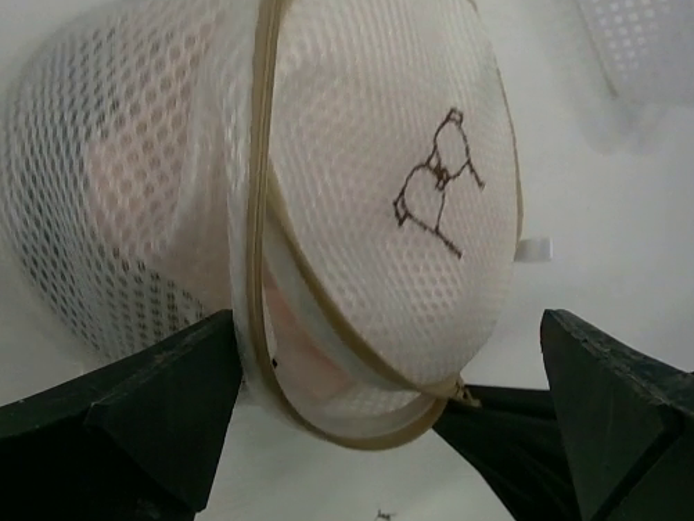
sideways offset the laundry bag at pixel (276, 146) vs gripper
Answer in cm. left 2.9 centimetres
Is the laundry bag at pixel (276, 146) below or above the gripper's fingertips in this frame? above
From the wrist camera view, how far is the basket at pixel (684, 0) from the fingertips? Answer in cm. 34.8 centimetres
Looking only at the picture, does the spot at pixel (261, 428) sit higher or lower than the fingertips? lower
